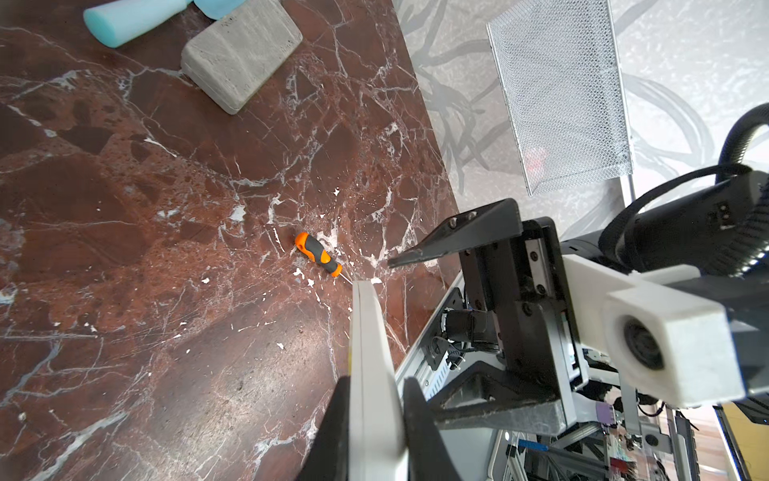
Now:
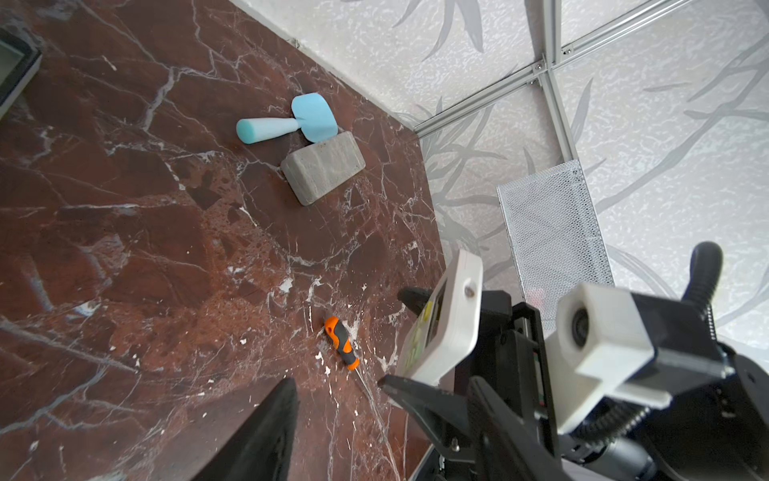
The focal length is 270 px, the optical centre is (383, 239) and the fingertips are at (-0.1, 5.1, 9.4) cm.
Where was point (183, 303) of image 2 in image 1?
[118, 263]
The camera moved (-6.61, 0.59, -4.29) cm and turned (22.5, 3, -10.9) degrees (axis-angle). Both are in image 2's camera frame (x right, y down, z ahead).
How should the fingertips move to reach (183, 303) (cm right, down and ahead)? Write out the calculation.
Match in image 1: (118, 263)
Lens distortion: small
With the camera's turn undone = (118, 263) rotated by (-22.5, -3, 10.9) degrees = (54, 321)
Parallax in x = 54 − 183 = -129 px
Pixels from centre = 54 − 383 = -329 px
Depth = (focal length × move right − pixels from centre × move ahead) / parallax = (270 × (-6.61) − (-329) × (-4.29)) / (-129) = (-1784.7 − 1411.41) / (-129) = -3196.11 / (-129) = 24.8 cm
Right of the camera ≈ -18.4 cm
Down from the camera ≈ 5.5 cm
Offset = (right, down, depth) − fingertips = (-18.4, 5.5, 24.8) − (-0.1, 5.1, 9.4) = (-18.3, 0.4, 15.4) cm
Between the fingers? no
